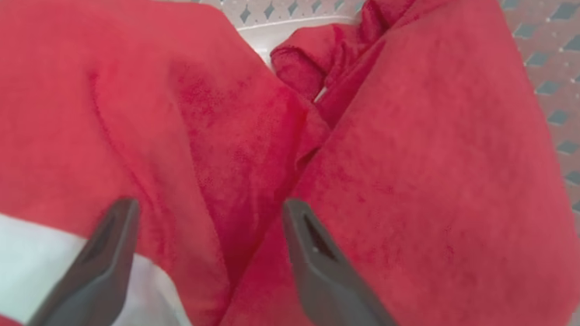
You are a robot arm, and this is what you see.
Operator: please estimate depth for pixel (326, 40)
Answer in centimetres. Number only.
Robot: 19.0
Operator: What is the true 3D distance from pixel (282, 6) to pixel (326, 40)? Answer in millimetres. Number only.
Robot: 27
